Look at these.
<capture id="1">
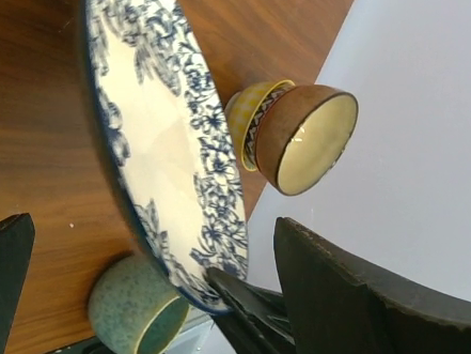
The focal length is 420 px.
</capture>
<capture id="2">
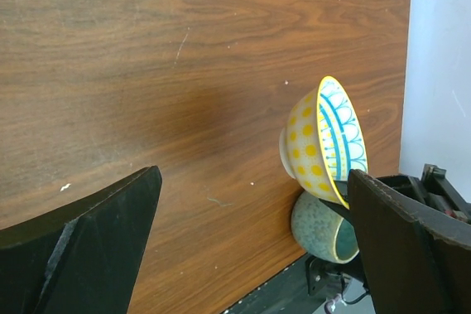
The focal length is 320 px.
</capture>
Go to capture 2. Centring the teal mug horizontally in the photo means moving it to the left.
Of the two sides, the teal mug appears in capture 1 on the left.
